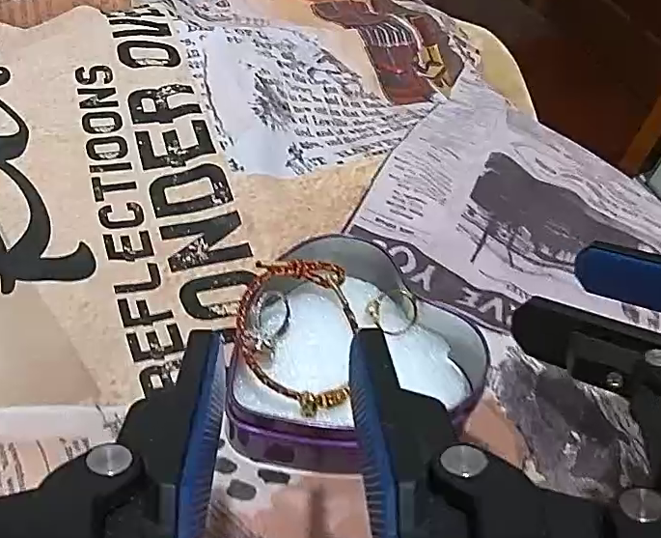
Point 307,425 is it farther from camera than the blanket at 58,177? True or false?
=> false
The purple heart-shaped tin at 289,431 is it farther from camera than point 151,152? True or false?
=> false
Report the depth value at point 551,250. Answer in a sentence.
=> The z-distance from the camera to point 551,250 is 32.7 centimetres.
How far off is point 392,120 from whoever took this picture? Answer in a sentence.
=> Point 392,120 lies at roughly 39.7 centimetres from the camera.
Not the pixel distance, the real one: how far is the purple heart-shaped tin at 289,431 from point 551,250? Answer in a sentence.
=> The real-world distance between the purple heart-shaped tin at 289,431 and point 551,250 is approximately 20.0 centimetres.
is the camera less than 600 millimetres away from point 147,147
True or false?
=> true
